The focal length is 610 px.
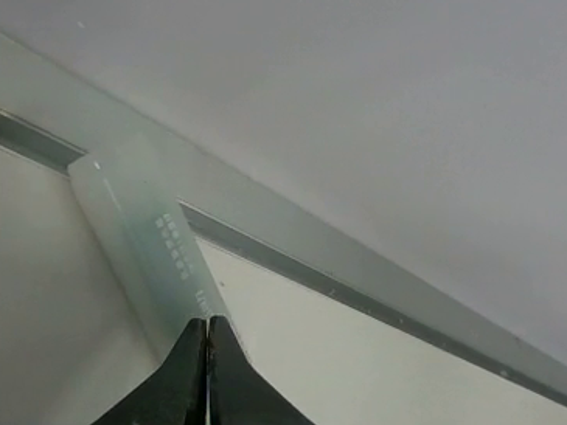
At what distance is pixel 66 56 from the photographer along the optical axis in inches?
6.34

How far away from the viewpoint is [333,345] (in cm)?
21.7

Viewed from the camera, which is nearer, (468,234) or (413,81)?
(413,81)

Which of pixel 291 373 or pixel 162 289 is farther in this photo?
pixel 291 373

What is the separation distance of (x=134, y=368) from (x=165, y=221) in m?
0.038

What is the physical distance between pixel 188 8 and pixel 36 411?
0.098m

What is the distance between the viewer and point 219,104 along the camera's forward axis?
0.587 ft

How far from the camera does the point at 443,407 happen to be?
27.6 cm

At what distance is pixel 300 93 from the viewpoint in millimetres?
170

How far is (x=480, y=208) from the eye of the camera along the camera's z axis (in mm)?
228

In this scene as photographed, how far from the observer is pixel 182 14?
0.144m

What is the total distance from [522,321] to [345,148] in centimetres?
22.9

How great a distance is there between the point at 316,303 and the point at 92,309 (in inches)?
3.59

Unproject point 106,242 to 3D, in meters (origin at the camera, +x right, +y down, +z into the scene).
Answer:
(-0.044, 0.007, 0.147)

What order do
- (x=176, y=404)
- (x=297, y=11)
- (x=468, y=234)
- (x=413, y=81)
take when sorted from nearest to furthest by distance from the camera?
(x=176, y=404), (x=297, y=11), (x=413, y=81), (x=468, y=234)

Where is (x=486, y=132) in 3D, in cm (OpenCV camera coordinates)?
(5.6, -2.2, 17.9)

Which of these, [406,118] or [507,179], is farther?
[507,179]

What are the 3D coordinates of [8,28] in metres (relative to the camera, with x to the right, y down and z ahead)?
(-0.070, -0.047, 0.151)

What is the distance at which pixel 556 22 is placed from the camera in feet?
0.444

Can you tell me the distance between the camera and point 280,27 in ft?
0.476

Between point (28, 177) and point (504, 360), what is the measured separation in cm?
32.9

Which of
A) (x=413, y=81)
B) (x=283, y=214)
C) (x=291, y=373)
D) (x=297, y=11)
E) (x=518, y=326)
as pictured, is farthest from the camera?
(x=518, y=326)

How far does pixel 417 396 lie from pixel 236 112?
0.149 metres
